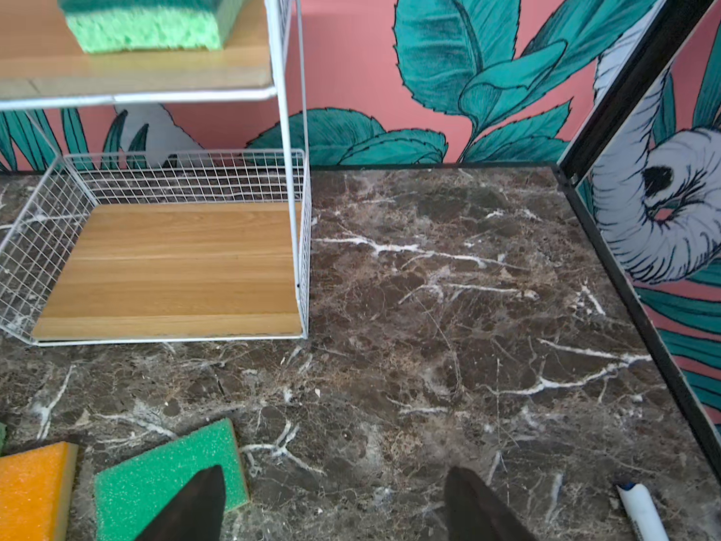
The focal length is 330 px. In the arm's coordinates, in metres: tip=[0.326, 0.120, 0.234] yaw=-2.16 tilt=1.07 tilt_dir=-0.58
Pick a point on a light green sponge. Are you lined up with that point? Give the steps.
Light green sponge: pixel (168, 478)
Spot straight below the gripper: (336, 522)
Gap right in the picture ≈ -0.143 m
Gap up in the picture ≈ 0.031 m
Picture right, in the arm's axes = (cos(yaw), sin(yaw)) = (cos(-2.16), sin(-2.16)) = (-0.556, -0.831)
Picture up, in the arm's axes = (-sin(yaw), cos(yaw)) = (0.831, -0.556)
Move = gap right × picture right + gap up × picture up = -0.143 × (-0.556, -0.831) + 0.031 × (0.831, -0.556) = (0.105, 0.102) m
Goal = tip + move = (0.326, 0.120) + (0.105, 0.102) = (0.431, 0.222) m
Length of the move = √(0.105² + 0.102²) = 0.146 m
Lined up (within 0.02 m)? 0.146 ≥ 0.02, so no
